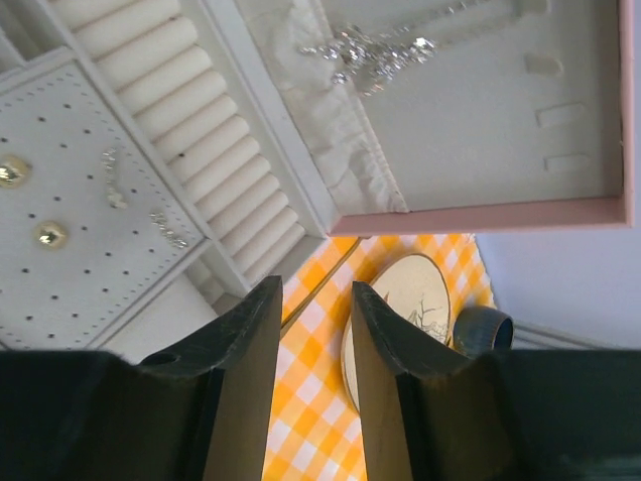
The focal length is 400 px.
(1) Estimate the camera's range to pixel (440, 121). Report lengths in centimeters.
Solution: 20.0 centimeters.
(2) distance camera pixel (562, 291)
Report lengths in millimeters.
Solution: Somewhere near 616 millimeters.
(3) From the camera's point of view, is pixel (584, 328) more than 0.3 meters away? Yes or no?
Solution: yes
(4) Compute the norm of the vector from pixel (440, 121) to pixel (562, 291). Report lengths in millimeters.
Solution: Around 544 millimeters.
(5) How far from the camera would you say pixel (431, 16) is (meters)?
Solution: 0.168 meters.
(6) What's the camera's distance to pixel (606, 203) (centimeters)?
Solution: It's 18.2 centimeters away.
